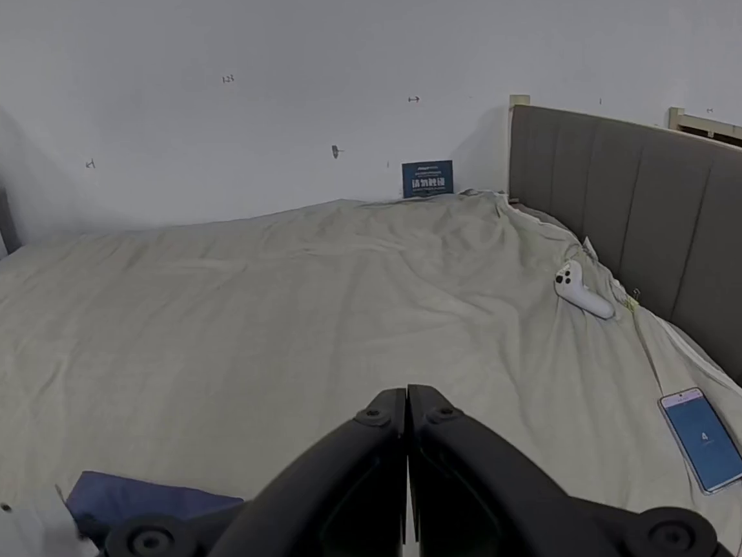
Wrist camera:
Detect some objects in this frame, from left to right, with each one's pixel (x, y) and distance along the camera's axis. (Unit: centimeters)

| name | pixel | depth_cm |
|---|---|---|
| dark blue box | [421, 179] | 126.3 |
| white game controller | [569, 285] | 59.4 |

